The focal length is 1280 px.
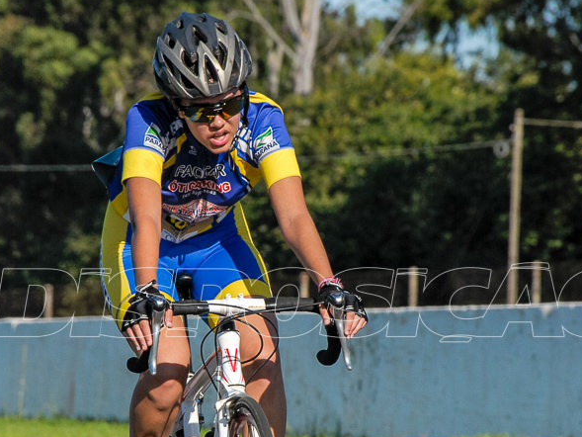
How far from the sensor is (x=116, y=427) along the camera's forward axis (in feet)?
55.5

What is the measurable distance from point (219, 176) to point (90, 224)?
38.6m

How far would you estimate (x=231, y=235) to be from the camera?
16.6 feet

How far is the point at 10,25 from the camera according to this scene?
43.1m

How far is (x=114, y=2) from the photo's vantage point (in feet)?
138

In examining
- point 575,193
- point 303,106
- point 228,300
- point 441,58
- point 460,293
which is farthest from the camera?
point 441,58

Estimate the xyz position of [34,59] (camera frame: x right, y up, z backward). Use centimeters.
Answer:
(-835, 516, -4159)

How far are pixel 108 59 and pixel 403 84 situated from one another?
1033 cm

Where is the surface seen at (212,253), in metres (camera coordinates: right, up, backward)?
(-0.30, -0.14, -4.99)

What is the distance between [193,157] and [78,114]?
39362 mm

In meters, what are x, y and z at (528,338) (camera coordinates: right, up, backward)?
(2.36, -1.20, -12.80)

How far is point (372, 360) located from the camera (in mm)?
14220

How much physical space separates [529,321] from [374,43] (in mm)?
33699

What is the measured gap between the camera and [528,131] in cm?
3220

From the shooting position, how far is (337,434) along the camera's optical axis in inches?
573

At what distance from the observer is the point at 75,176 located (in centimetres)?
4363

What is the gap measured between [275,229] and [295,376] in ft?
70.1

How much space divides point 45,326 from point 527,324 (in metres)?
7.88

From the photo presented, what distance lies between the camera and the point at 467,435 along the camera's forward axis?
13.1 metres

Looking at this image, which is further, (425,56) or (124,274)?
(425,56)

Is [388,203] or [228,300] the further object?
[388,203]

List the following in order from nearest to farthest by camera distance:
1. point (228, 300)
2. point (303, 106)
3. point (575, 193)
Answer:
point (228, 300) < point (575, 193) < point (303, 106)

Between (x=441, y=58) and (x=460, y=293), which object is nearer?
(x=460, y=293)
